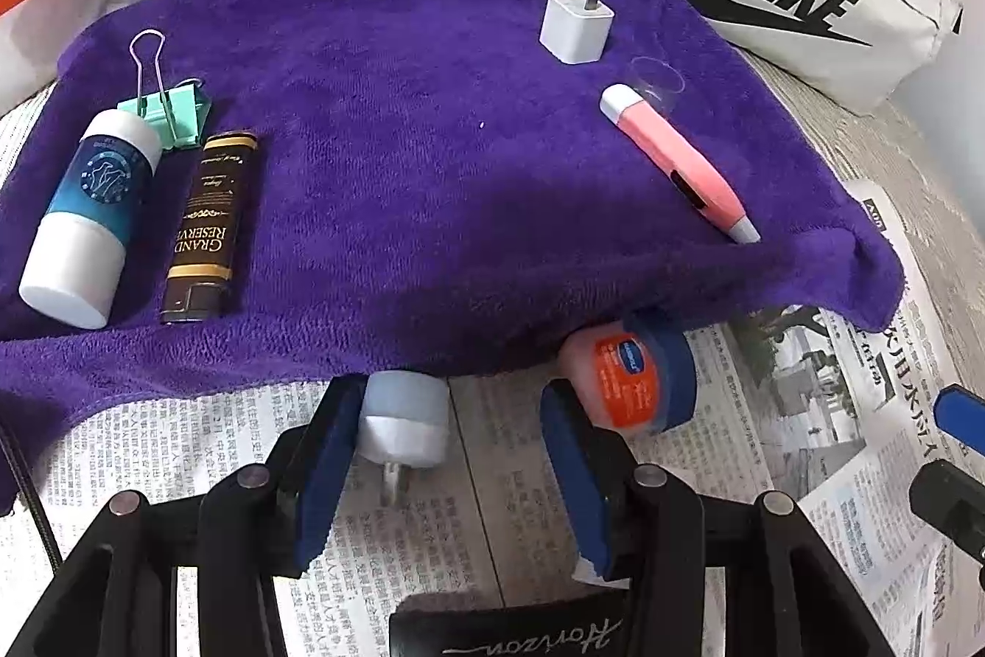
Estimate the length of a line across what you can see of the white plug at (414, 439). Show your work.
Actual size ≈ 2.2 cm
Opposite edges: (358, 435), (447, 442)
Apparent size = √((447 - 358)² + (442 - 435)²) = 89 px
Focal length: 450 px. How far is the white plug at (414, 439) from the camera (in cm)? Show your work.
Distance = focal length × actual size / apparent size = 450 × 2.2 / 89 = 11.1 cm
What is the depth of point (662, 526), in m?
0.062
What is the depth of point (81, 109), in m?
0.152
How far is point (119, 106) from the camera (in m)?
0.148
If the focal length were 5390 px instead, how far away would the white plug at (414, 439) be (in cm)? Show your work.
Distance = focal length × actual size / apparent size = 5390 × 2.2 / 89 = 133.2 cm
